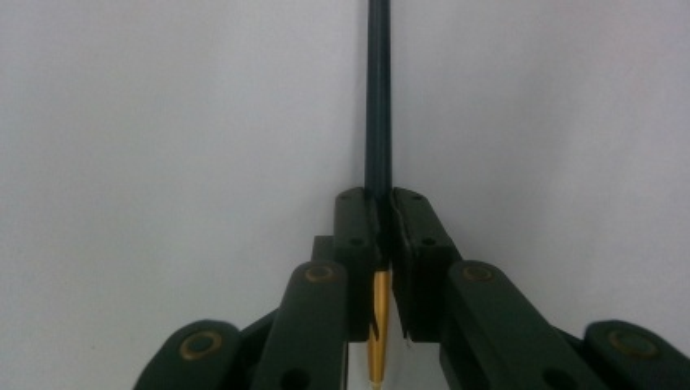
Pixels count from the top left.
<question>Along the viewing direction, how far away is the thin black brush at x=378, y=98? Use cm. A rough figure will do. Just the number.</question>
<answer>11</answer>
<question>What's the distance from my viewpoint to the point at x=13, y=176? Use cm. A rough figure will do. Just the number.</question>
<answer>11</answer>
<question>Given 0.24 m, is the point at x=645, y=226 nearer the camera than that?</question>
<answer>Yes.</answer>
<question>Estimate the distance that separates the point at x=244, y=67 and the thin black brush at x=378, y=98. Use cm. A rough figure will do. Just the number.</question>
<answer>4</answer>
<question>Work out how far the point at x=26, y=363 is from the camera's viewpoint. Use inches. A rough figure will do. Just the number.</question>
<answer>4</answer>
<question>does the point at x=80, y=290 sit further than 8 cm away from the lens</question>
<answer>Yes.</answer>
